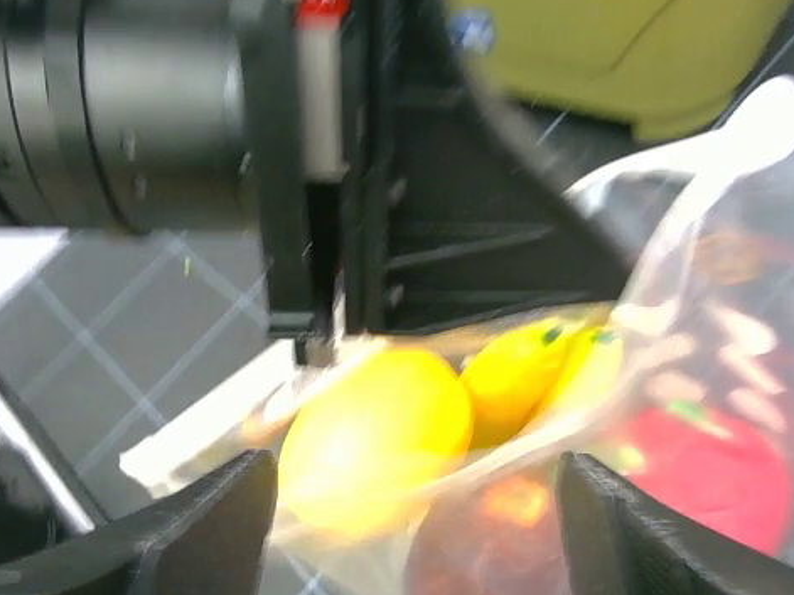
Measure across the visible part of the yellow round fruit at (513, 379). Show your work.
Real span ~ 3.1 cm
Endpoints: (478, 354), (540, 398)
Span in the image = sqrt((540 - 478)**2 + (398 - 354)**2) = 76 px
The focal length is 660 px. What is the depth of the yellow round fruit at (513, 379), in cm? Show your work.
Depth = focal length * real span / span in the image = 660 * 3.1 / 76 = 26.9 cm
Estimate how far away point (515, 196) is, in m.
0.163
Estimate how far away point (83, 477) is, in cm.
49.1
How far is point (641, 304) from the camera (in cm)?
16.1
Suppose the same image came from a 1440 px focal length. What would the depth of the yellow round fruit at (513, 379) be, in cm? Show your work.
Depth = focal length * real span / span in the image = 1440 * 3.1 / 76 = 58.7 cm
